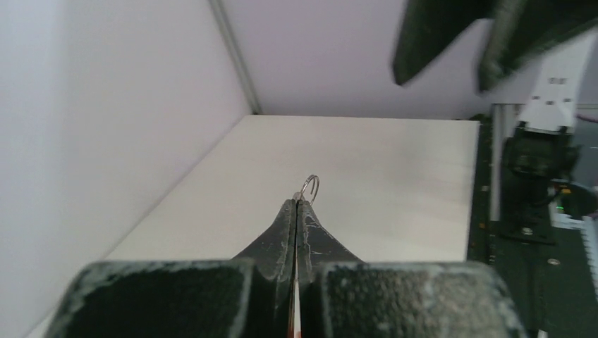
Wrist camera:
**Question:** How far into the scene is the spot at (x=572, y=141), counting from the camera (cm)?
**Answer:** 60 cm

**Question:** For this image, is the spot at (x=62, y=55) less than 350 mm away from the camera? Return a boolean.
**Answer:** False

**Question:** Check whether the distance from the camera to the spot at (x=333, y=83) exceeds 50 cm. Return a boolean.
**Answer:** True

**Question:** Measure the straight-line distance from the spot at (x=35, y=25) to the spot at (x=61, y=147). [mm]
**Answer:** 219 mm

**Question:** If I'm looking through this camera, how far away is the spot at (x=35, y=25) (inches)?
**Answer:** 21 in

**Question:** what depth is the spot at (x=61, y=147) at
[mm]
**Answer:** 587 mm

